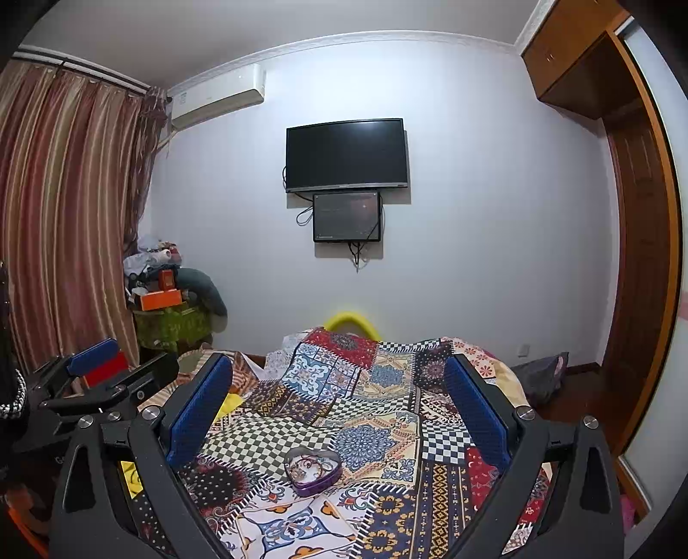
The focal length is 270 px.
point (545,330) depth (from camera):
141 centimeters
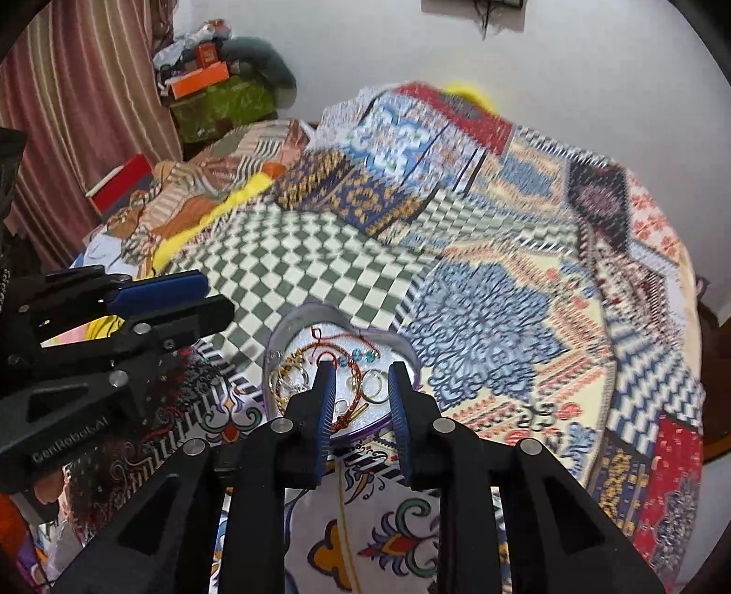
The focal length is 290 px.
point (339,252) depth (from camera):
27 centimeters
